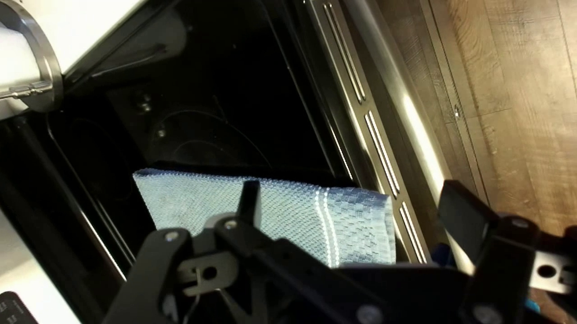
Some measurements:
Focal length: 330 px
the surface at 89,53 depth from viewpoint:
45.5 centimeters
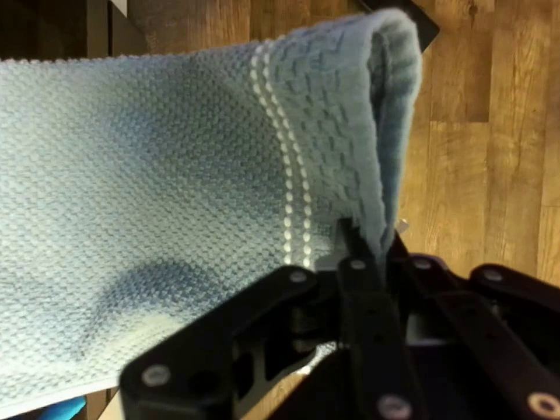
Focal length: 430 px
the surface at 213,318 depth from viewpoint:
10.5 centimeters
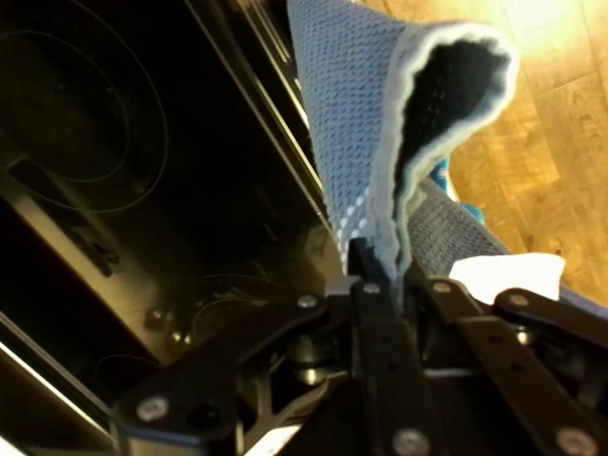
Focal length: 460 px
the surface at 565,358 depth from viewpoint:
11.2 centimeters
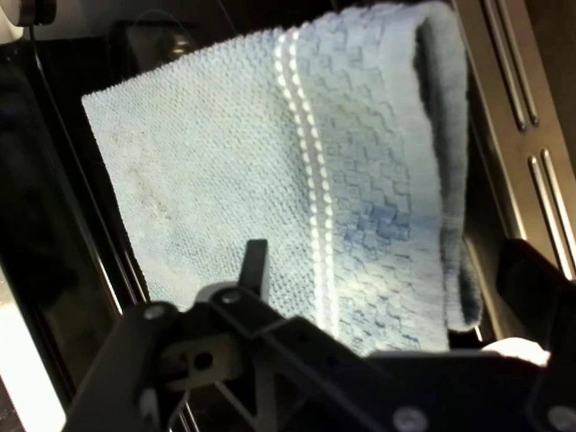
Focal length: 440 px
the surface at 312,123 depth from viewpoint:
17.7 centimeters
